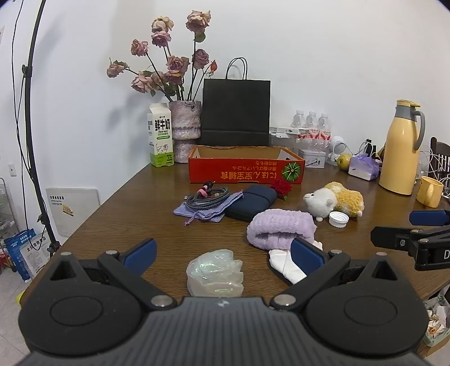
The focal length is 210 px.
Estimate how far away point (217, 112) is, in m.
0.743
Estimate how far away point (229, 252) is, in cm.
21.7
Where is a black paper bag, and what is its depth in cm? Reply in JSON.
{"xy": [236, 108], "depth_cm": 73.7}
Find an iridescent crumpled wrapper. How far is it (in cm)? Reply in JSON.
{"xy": [215, 277], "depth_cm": 18.7}
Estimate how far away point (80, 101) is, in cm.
79.0
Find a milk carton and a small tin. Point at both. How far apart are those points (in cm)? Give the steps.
Milk carton: at (160, 135), depth: about 71.4 cm
Small tin: at (312, 158), depth: about 77.4 cm
Gap across the image: about 58.2 cm
Depth gap = 77.4 - 71.4 = 6.0 cm
Total distance = sqrt(gap across the image^2 + depth gap^2) = sqrt(58.2^2 + 6.0^2) = 58.5 cm
